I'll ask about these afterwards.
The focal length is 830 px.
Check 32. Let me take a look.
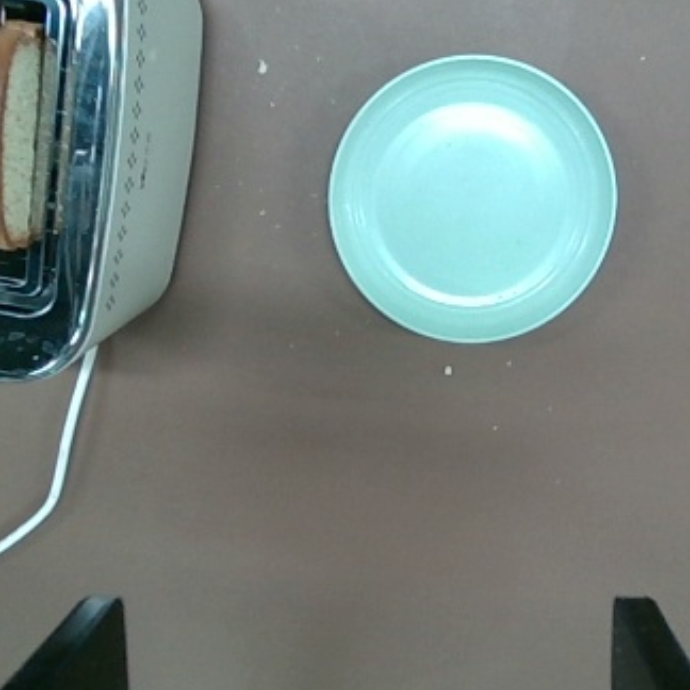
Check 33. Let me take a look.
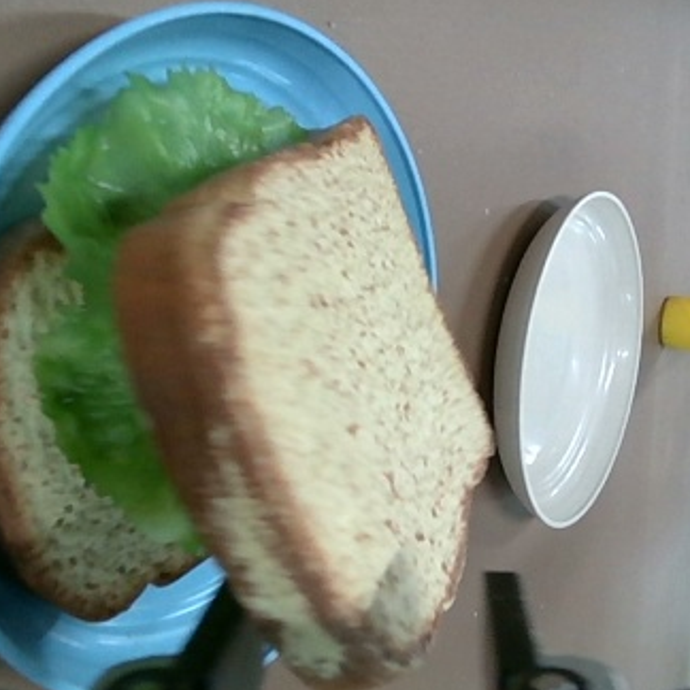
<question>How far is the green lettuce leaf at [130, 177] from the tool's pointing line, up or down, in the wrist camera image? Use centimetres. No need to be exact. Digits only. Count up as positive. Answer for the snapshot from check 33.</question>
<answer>+9</answer>
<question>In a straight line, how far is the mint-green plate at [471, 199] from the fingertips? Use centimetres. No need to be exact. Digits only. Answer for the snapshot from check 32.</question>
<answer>45</answer>
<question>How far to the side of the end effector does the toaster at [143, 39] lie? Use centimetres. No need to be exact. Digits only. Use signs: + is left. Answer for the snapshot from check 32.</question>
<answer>+14</answer>
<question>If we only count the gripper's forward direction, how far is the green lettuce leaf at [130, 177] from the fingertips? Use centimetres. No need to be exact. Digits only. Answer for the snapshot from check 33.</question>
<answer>3</answer>
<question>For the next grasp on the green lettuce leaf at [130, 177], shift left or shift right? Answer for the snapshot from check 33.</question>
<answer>left</answer>
